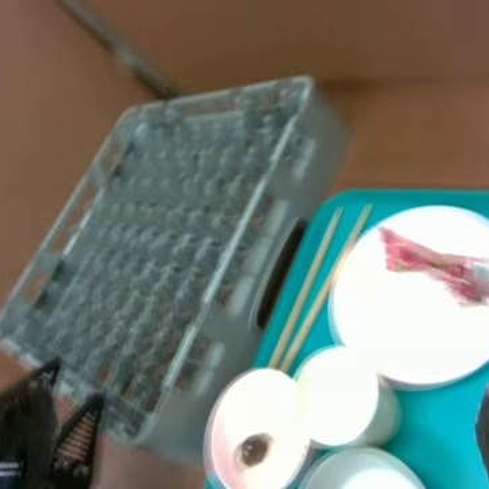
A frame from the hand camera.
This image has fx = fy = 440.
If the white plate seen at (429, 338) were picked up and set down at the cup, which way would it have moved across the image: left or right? Left
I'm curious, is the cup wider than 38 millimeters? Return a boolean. True
